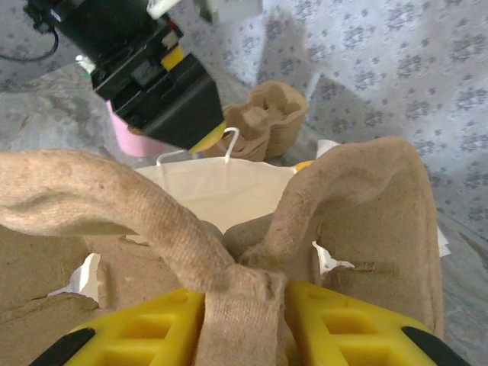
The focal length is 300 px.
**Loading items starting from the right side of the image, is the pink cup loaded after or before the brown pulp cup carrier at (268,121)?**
after

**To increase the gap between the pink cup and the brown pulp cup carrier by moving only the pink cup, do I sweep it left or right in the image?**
left

